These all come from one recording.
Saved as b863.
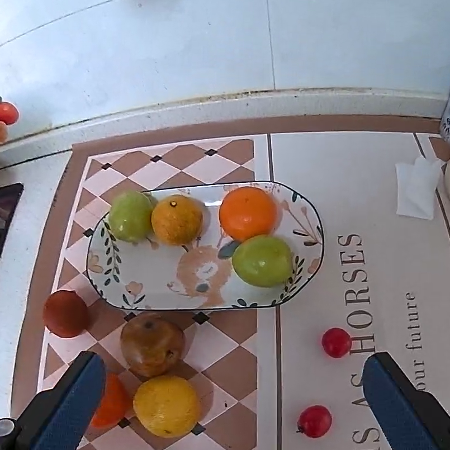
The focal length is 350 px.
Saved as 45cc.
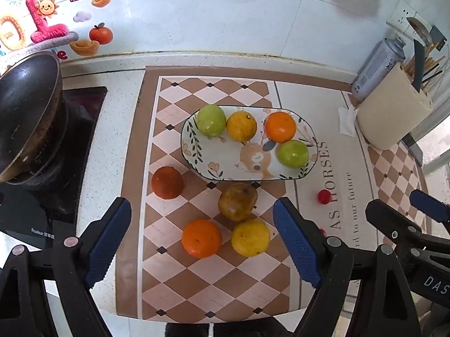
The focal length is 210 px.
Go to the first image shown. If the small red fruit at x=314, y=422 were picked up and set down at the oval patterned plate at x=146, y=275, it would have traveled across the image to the left.
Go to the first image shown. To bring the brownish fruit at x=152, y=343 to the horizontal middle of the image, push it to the right.
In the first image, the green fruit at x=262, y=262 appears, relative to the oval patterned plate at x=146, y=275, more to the right.
